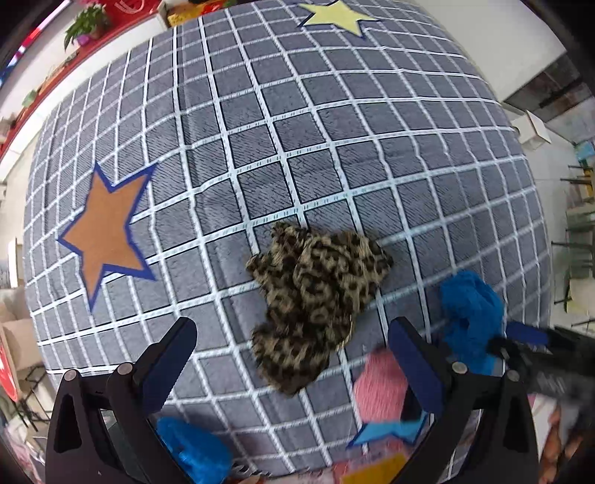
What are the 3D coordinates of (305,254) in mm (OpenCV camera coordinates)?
(9, 0, 161)

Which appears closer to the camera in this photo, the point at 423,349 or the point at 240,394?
the point at 423,349

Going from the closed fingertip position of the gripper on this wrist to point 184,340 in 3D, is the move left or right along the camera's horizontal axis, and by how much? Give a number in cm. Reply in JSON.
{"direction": "left", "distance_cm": 5.0}

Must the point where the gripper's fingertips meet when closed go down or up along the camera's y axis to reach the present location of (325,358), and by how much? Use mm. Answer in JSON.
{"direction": "down", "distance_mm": 42}

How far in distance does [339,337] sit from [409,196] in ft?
0.427

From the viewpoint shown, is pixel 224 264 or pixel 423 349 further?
pixel 224 264

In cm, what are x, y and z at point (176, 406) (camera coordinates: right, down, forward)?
(-11.2, 14.9, 16.5)

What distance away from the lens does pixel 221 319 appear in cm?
16.9

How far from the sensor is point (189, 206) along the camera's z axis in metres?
0.171

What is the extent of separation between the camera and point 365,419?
138 millimetres

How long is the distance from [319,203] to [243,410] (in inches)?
7.49

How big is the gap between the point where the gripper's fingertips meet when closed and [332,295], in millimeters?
40

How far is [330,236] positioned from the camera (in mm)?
167

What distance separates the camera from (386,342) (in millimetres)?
170

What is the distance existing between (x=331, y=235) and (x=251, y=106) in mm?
137

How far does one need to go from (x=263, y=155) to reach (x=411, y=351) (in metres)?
0.169

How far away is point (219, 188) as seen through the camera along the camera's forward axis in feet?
0.563

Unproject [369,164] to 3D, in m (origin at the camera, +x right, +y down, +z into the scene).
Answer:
(0.065, -0.075, 0.173)

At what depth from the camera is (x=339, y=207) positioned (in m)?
0.172

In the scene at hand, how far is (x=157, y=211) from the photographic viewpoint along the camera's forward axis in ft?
0.558

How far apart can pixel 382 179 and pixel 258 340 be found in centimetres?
16.2

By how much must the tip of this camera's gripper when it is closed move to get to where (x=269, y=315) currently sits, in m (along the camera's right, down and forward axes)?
(-0.016, 0.011, 0.033)

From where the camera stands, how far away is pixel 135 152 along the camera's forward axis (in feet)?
0.560

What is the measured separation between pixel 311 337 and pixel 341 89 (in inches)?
8.68
